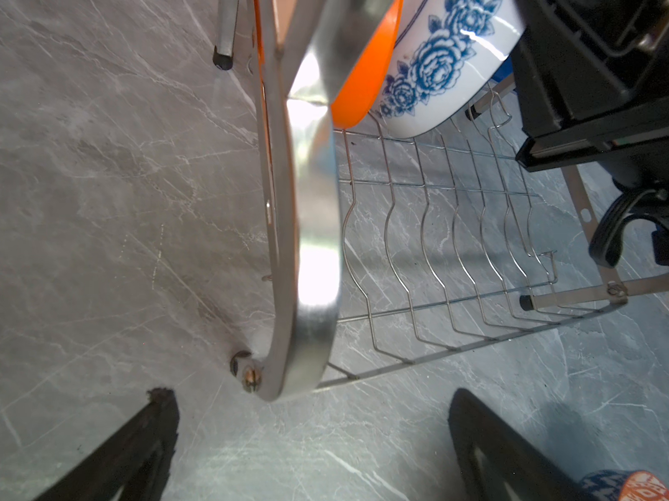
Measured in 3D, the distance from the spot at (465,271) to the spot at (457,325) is 2.1 inches.
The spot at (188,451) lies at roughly 6.2 inches from the camera.
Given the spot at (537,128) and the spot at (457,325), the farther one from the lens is the spot at (457,325).
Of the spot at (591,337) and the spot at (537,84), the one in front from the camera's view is the spot at (537,84).
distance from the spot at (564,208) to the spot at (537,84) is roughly 14.3 inches
